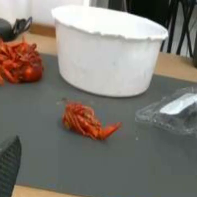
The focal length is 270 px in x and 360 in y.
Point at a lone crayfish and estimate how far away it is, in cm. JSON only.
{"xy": [86, 120], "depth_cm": 35.8}
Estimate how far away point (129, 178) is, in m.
0.303
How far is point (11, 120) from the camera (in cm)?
36.4
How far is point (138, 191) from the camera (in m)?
0.287
